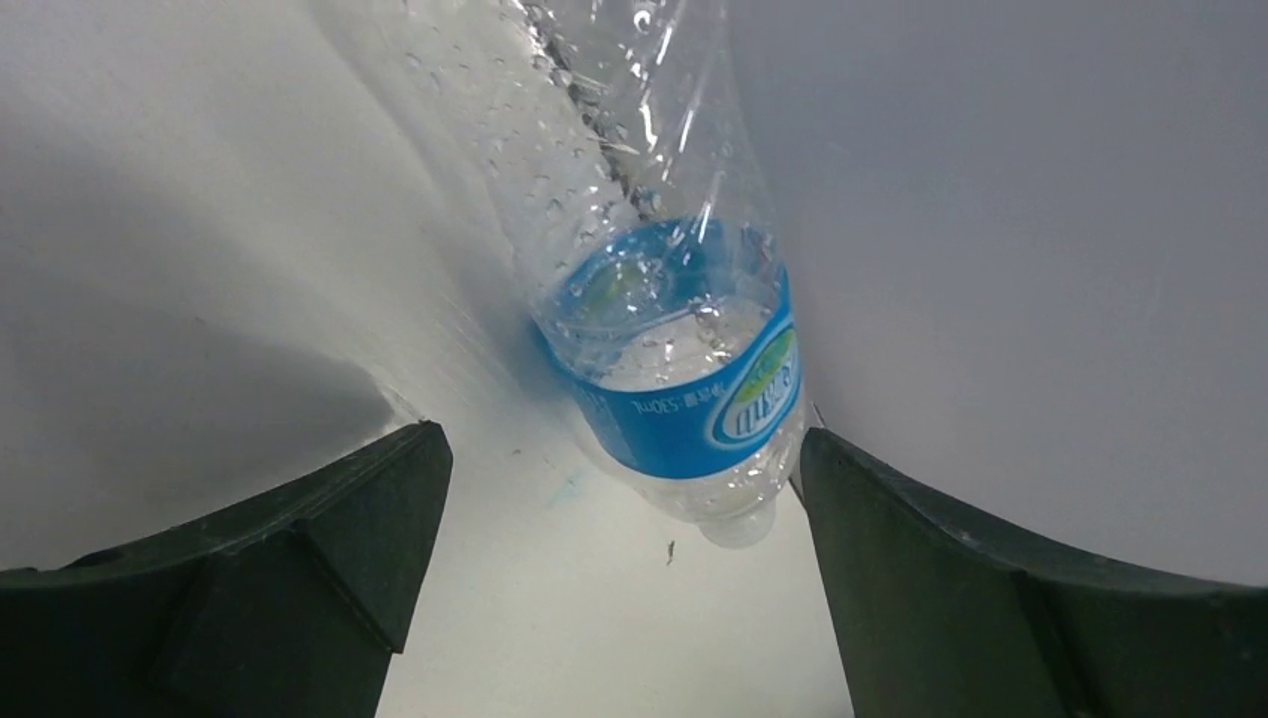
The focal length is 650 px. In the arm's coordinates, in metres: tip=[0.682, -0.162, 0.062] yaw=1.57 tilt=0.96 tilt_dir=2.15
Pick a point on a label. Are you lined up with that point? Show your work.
Label: pixel (684, 430)
Spot straight below the gripper: (497, 382)
Error right in the picture ≈ 0.017 m
Error up in the picture ≈ -0.003 m
Picture right, in the arm's axes = (cos(yaw), sin(yaw)) = (cos(1.57), sin(1.57)) = (0.001, 1.000)
Picture up, in the arm's axes = (-sin(yaw), cos(yaw)) = (-1.000, 0.001)
Move = error right × picture right + error up × picture up = 0.017 × (0.001, 1.000) + (-0.003) × (-1.000, 0.001) = (0.003, 0.017) m
New position = tip + move = (0.682, -0.162) + (0.003, 0.017) = (0.685, -0.145) m
Length of the move = √(0.003² + 0.017²) = 0.017 m
Lined up (within 0.02 m)? 0.017 < 0.02, so yes
